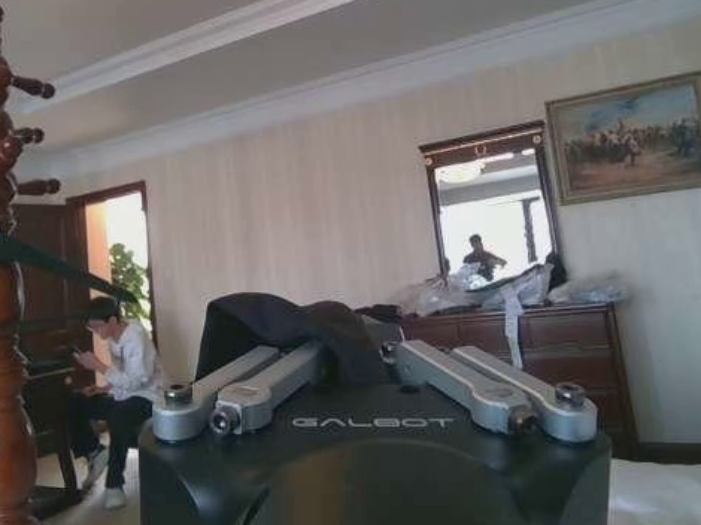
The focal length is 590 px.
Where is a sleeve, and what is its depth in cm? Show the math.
Pixel: (133, 375)
Endpoints: (119, 388), (149, 342)
Size in pixels = √((149 − 119)² + (388 − 342)²) = 55 px
Real size ≈ 33.0 cm
Depth = focal length × real size ÷ size in pixels = 590 × 33.0 ÷ 55 = 354.0 cm
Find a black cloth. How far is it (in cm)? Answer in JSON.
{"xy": [127, 415], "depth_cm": 361.6}
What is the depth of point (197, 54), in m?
3.346
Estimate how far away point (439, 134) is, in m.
3.701
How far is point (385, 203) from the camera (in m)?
3.838
